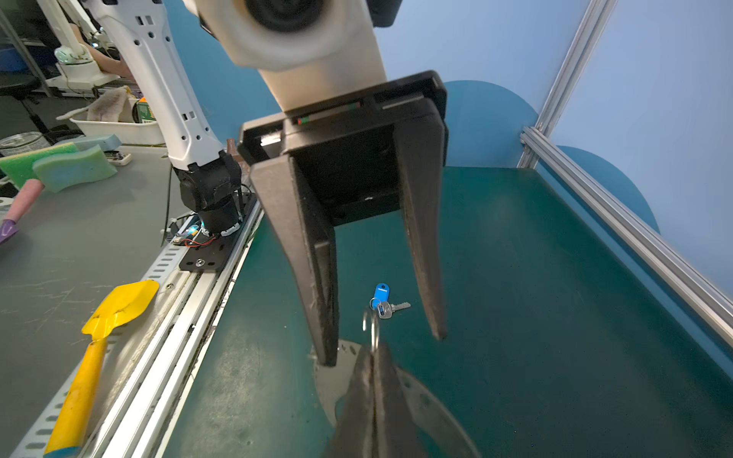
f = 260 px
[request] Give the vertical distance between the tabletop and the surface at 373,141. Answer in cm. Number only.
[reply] 31.2
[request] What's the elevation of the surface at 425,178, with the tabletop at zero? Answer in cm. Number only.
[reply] 30.8
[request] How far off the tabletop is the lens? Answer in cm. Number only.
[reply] 36.4
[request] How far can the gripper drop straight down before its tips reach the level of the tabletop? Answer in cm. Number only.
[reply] 26.5
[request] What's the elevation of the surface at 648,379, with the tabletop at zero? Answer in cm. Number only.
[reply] 0.0
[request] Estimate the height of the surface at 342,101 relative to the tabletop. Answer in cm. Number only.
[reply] 32.4
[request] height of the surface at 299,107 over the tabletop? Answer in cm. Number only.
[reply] 32.0
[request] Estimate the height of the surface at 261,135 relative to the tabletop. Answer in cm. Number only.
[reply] 30.8
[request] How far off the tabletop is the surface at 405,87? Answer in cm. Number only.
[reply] 33.0
